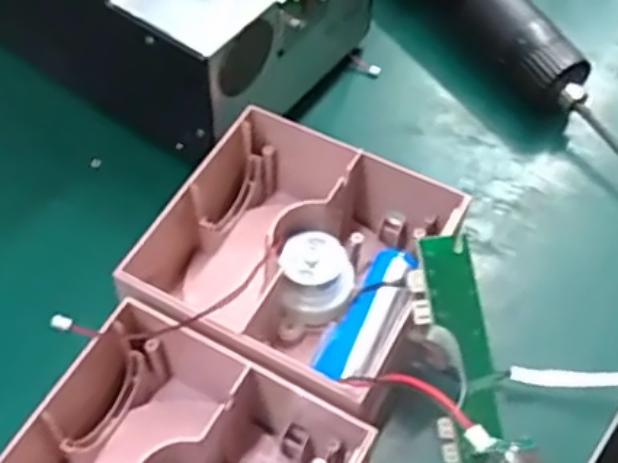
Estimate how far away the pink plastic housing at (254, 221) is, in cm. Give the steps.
Edges: (152, 223), (411, 354)
Physical span ≈ 11.6 cm
Span in the image = √((411 - 152)² + (354 - 223)²) = 290 px
Focal length ≈ 830 px
Distance = focal length × physical span / span in the image = 830 × 11.6 / 290 = 33.2 cm
